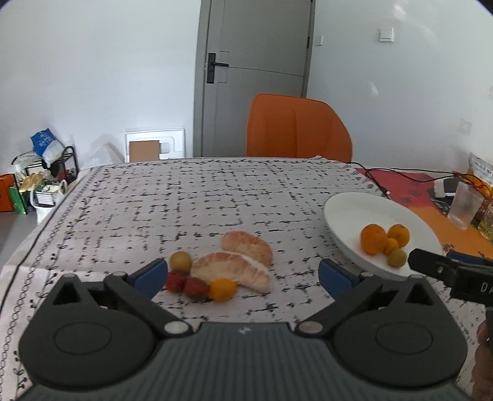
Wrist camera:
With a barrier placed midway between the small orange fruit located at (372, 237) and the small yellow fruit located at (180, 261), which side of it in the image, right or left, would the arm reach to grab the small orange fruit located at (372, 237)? right
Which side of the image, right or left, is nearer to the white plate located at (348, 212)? right
